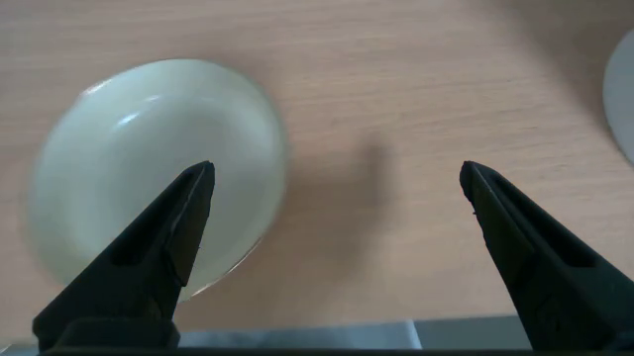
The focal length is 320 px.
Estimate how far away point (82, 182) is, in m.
0.188
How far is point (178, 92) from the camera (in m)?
0.201
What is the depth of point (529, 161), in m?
0.180
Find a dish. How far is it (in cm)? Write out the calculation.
Position in the image: (149, 169)
Edge pixels: (37, 157), (282, 195)
Size in pixels = √((282 - 37)² + (195 - 157)²) = 248 px
Actual size ≈ 14.2 cm
Distance from the camera = focal length · actual size / size in pixels = 320 · 14.2 / 248 = 18.3 cm
